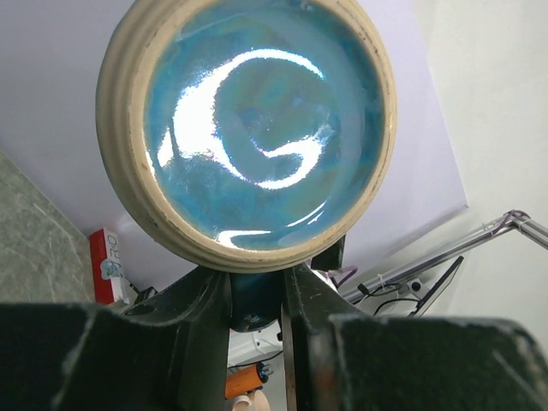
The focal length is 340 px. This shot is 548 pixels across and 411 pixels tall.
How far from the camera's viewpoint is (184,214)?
0.085 metres

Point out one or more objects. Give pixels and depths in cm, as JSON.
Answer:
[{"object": "blue handle", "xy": [253, 300], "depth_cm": 10.5}]

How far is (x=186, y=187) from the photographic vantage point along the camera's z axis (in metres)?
0.086

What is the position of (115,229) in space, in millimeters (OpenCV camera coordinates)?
(-383, 54, 811)

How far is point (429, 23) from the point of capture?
0.741 metres

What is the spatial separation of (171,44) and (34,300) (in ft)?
2.185

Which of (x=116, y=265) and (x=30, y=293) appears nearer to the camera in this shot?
(x=30, y=293)

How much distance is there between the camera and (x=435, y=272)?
2.959ft

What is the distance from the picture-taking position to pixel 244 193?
0.092 m

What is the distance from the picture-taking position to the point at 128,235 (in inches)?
32.31

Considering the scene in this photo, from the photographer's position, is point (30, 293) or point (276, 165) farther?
point (30, 293)

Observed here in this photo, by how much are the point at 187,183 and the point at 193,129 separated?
0.54 inches

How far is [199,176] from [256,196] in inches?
0.65

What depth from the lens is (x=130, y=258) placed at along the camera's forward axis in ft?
2.778

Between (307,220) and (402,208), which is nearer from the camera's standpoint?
(307,220)

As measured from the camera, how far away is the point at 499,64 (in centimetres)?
80.5

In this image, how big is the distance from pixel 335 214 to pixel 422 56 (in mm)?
814

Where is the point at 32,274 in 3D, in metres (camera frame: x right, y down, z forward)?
(-0.433, 0.120, 0.598)
